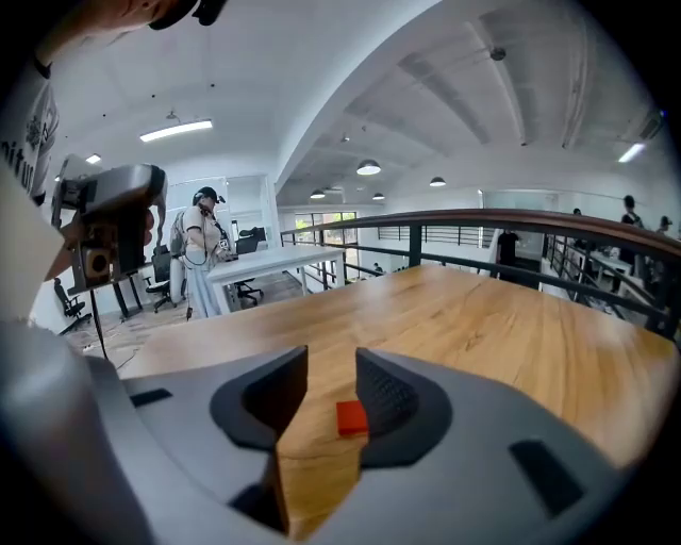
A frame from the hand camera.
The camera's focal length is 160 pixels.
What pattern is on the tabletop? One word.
Woodgrain
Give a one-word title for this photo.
Workspace
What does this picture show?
A gripper's open jaws point at a small red object on a wooden table, in a bright office with railings and people in the background.
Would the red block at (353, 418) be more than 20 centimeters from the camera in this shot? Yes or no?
no
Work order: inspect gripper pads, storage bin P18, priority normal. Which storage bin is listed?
Bin P18
